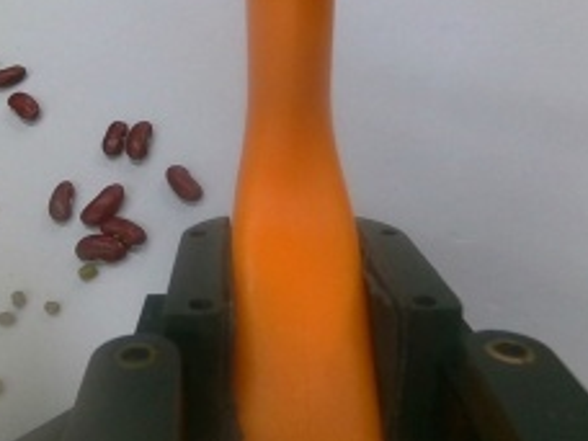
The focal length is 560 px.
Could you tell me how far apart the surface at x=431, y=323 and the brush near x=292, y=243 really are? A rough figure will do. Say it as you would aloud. Two centimetres.
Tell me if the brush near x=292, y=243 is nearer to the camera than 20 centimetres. Yes.
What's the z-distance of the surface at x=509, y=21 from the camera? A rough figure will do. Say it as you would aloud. Twenty-two centimetres.
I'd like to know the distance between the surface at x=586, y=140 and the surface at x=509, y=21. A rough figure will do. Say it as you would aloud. Six centimetres.
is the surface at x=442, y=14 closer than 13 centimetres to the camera No.
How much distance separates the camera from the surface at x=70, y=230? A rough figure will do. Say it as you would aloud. Eighteen centimetres.
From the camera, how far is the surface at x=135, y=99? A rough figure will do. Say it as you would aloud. Twenty-one centimetres.
